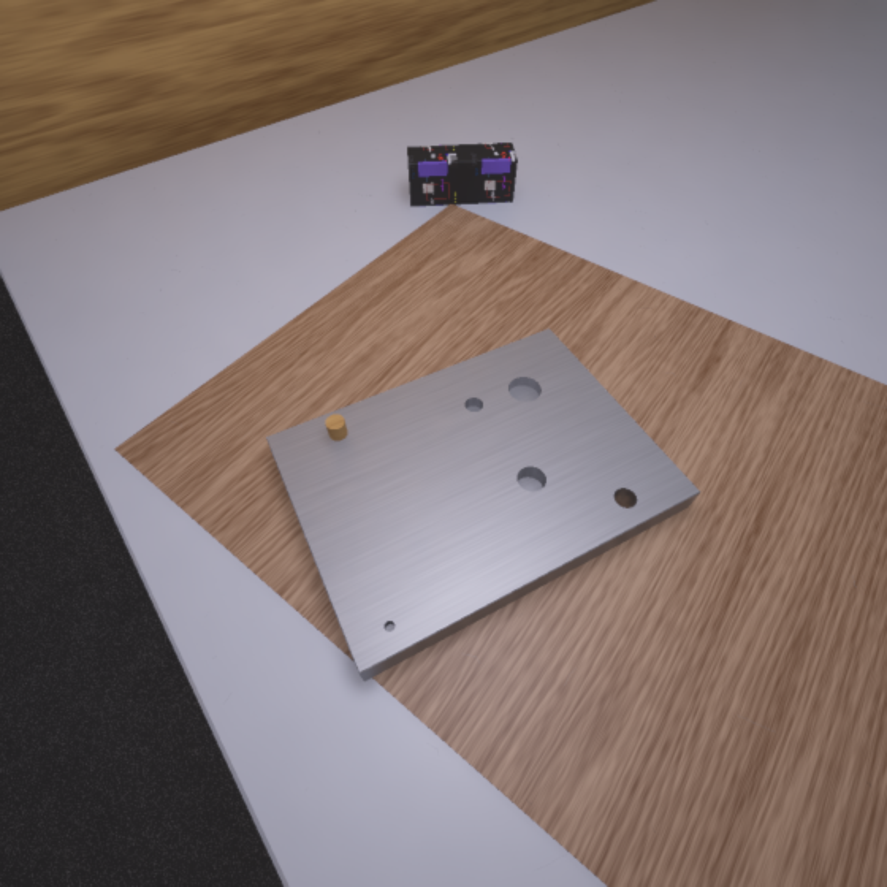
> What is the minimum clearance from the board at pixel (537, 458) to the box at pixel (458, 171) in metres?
About 0.173 meters.
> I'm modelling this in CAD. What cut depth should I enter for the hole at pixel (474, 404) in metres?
About 0.008 meters.
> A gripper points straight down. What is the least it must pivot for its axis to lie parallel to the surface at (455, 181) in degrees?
About 0°.
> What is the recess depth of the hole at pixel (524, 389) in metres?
About 0.007 meters.
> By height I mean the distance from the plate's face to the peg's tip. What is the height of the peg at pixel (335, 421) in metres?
About 0.010 meters.
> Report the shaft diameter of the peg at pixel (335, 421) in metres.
About 0.010 meters.
